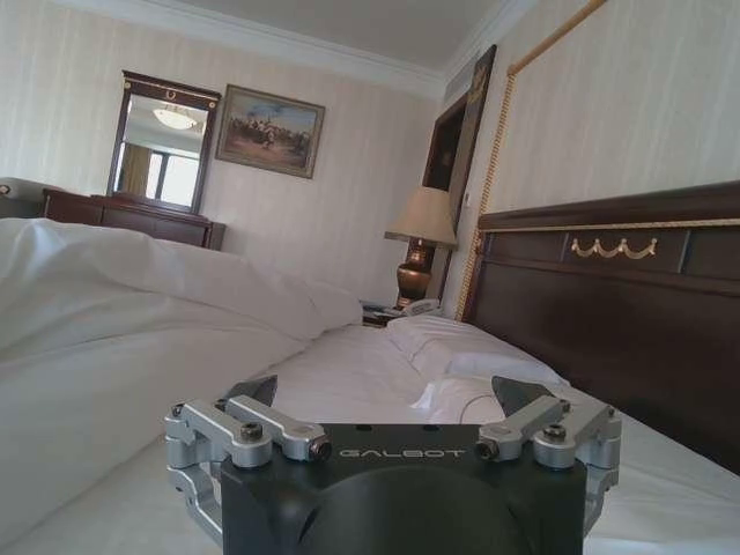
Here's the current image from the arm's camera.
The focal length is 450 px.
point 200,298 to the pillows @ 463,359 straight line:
0.76 m
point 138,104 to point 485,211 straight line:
2.82 m
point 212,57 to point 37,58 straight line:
1.28 m
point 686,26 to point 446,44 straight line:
2.34 m
